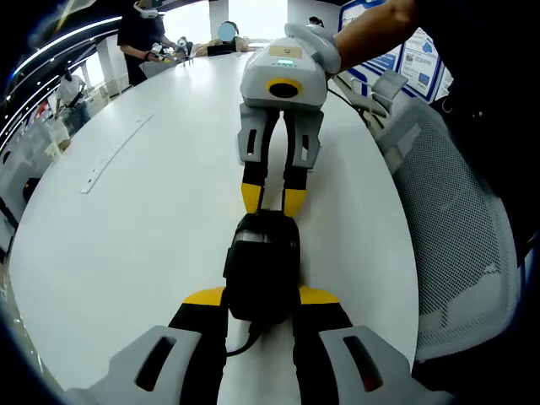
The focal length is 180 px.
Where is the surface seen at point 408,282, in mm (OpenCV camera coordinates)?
(189, 102, 164)

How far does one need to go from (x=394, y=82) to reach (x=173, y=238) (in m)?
2.351

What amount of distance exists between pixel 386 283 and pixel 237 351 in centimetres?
18.2

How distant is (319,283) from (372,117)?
270.0 centimetres

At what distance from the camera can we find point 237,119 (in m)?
0.346

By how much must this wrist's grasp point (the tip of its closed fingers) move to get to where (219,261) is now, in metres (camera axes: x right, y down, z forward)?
(-0.053, 0.001, 0.063)

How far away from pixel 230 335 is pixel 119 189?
284mm

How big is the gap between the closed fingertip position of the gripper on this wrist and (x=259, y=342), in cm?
7.2

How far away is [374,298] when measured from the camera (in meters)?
0.158

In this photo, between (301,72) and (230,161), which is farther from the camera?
(230,161)

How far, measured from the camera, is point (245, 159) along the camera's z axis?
17.7cm

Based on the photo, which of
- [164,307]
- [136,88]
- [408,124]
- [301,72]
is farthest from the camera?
[136,88]

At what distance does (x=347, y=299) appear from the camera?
160 millimetres

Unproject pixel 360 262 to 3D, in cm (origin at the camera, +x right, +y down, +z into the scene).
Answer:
(11.1, 6.8, 18.2)

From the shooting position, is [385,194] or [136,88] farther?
[136,88]

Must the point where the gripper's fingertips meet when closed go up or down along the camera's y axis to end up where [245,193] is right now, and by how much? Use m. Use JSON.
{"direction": "up", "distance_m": 0.071}

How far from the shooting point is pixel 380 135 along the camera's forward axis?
1.047 feet

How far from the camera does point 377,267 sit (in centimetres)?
17.9

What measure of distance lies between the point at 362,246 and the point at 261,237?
0.157 metres

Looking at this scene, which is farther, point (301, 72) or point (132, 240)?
point (132, 240)

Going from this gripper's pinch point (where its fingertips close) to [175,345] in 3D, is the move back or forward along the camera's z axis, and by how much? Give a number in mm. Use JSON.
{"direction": "back", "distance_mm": 68}

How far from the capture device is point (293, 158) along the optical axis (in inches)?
6.93

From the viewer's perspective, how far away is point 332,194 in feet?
0.780

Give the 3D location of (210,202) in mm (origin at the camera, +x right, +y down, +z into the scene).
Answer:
(-72, -3, 221)

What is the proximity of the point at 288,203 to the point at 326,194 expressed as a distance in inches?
3.21

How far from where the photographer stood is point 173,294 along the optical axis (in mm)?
152

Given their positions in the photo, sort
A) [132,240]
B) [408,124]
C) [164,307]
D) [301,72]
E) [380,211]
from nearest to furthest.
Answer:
[301,72]
[164,307]
[132,240]
[380,211]
[408,124]
